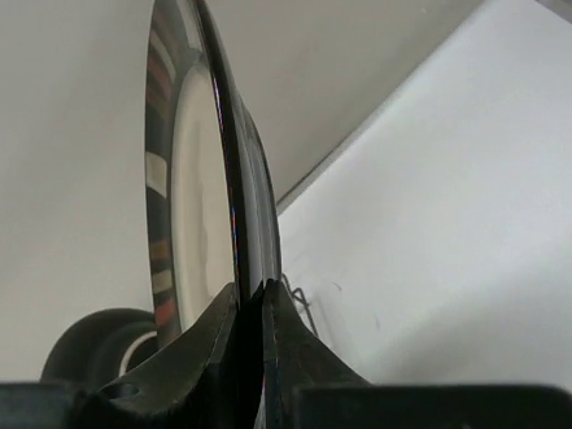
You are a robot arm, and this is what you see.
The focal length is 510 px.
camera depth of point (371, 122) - 22.9 in
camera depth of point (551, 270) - 13.8 in
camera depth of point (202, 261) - 8.2 in
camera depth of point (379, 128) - 21.9 in
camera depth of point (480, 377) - 13.9 in
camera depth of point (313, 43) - 21.4 in
